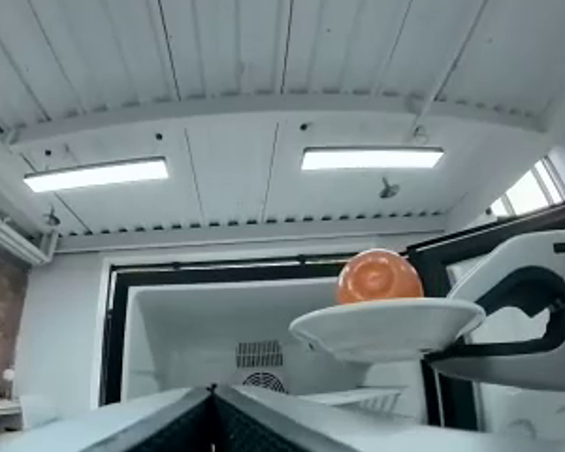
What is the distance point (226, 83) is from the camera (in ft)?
5.998

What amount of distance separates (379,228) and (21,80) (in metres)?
4.049

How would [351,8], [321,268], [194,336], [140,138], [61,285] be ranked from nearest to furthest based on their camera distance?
[321,268] → [194,336] → [351,8] → [140,138] → [61,285]

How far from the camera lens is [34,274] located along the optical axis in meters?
2.763

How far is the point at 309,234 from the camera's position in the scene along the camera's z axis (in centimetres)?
364.1

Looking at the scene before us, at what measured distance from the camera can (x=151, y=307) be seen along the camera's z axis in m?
0.359

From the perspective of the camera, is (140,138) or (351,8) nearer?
(351,8)

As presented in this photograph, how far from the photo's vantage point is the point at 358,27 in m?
1.638

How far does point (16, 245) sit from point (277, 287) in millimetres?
3487

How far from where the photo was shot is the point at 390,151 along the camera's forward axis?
7.058 ft

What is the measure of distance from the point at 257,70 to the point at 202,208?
1.704 metres

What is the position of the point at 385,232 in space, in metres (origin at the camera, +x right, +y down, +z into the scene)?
(1.364, 0.077, 3.845)

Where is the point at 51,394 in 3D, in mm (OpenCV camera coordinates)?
(-2508, 1921, 2185)

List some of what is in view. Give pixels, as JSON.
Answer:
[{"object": "plate", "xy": [385, 324]}]

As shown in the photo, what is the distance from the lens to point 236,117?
1.844 m

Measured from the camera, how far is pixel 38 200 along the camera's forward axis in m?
2.322

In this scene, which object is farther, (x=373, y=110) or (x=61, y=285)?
(x=61, y=285)

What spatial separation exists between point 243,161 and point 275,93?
0.739 metres
